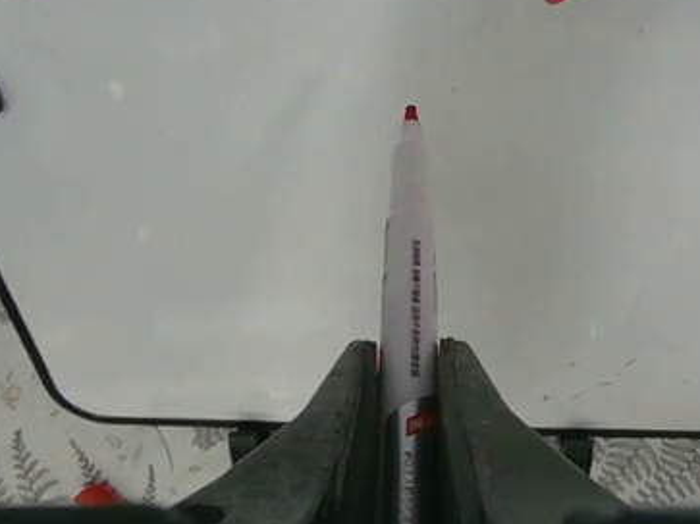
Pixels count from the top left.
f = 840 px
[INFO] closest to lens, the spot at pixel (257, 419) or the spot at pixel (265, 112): the spot at pixel (265, 112)
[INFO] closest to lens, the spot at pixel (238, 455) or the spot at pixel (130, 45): the spot at pixel (130, 45)
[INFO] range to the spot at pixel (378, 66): 0.264 m
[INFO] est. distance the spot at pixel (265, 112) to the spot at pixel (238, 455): 0.178 m
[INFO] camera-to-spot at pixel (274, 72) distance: 0.272 m
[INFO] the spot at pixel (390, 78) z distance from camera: 0.266 m
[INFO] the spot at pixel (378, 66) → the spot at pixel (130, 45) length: 0.082 m
